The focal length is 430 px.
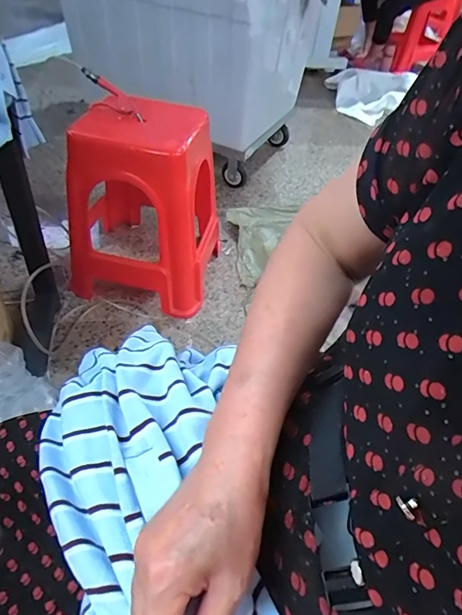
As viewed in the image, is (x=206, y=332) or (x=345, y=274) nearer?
(x=345, y=274)

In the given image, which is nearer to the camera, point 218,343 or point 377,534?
point 377,534

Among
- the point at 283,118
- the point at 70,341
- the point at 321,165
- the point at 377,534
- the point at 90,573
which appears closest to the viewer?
the point at 377,534

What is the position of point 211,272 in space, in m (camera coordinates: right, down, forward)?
(-0.068, -0.124, 1.518)

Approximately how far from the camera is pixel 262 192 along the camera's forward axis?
194.0 cm

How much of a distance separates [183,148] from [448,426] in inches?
40.29

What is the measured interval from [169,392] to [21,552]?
0.212 meters

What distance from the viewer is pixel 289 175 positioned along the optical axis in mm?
2070

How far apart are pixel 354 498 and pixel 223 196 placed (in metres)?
1.731

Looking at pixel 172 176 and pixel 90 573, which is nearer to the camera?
pixel 90 573

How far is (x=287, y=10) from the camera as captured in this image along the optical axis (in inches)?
56.69

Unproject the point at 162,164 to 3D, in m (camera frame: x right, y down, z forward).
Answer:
(-0.176, -0.364, 1.096)

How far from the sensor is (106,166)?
1102 millimetres

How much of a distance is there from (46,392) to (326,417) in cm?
82.2

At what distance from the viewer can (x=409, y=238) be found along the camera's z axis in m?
0.202

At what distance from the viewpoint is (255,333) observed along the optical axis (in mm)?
305

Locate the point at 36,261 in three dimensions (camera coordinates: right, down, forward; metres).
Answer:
(-0.734, -0.174, 1.622)

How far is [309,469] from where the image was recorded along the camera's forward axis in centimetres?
27.2

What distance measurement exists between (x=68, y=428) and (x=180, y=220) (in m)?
0.885

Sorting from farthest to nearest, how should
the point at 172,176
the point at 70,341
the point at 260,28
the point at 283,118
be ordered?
the point at 283,118, the point at 260,28, the point at 70,341, the point at 172,176

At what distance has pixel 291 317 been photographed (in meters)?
0.305

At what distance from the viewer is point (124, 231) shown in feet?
5.375

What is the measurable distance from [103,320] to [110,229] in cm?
48.9
